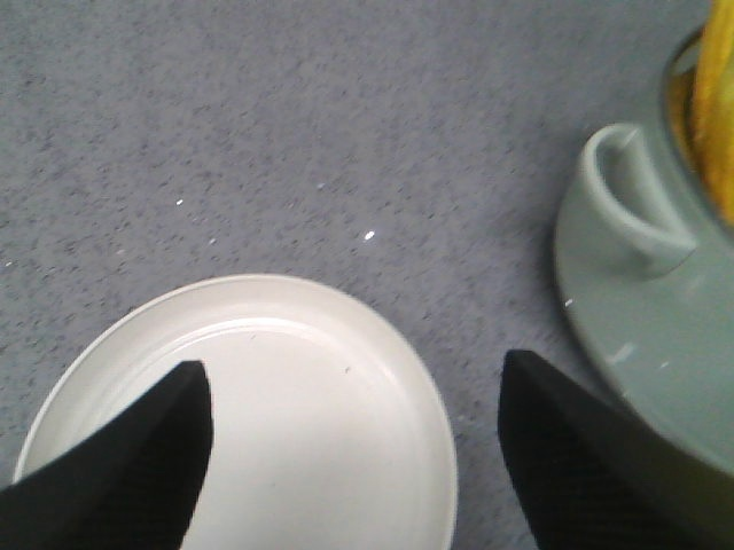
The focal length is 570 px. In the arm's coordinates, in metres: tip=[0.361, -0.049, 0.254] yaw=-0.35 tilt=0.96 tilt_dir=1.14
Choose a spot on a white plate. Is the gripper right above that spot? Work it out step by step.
White plate: pixel (288, 460)
Spot straight below the gripper: (300, 524)
Offset right in the image ≈ -0.007 m
Offset up in the image ≈ 0.029 m
Image right, in the arm's axes = (cos(yaw), sin(yaw)) = (cos(-0.35), sin(-0.35)) = (0.939, -0.343)
Image up, in the arm's axes = (-sin(yaw), cos(yaw)) = (0.343, 0.939)
Move = offset right × image right + offset up × image up = -0.007 × (0.939, -0.343) + 0.029 × (0.343, 0.939) = (0.003, 0.030) m
Target = tip + move = (0.361, -0.049) + (0.003, 0.030) = (0.364, -0.019) m
Length of the move = √(0.003² + 0.030²) = 0.030 m
Lined up (within 0.02 m)? 0.030 ≥ 0.02, so no
